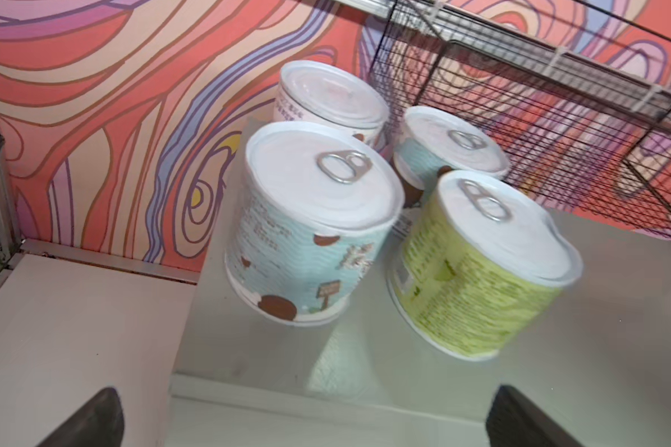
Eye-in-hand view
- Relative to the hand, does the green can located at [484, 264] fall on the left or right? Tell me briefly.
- right
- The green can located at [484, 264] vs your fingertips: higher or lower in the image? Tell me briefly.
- In the image, the green can located at [484, 264] appears higher than the fingertips.
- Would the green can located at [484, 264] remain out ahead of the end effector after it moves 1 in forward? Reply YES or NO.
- YES.
